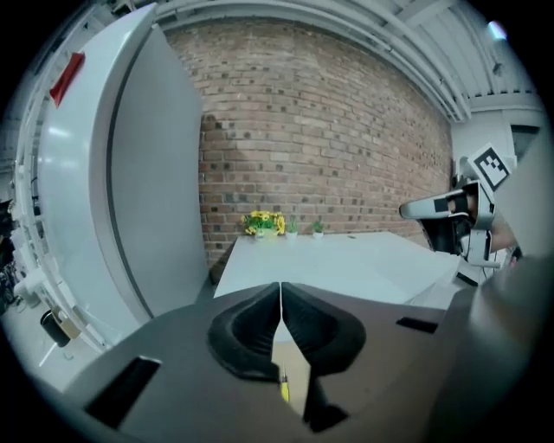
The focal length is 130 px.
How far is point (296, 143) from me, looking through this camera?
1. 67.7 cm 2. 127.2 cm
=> 1.
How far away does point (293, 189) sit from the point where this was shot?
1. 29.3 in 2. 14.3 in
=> 1.
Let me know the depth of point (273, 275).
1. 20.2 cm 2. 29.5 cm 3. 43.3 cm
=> 3.
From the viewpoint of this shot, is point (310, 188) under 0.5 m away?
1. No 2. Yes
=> 1.
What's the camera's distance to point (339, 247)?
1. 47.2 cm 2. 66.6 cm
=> 2.
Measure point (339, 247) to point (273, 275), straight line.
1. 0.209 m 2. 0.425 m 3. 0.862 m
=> 2.
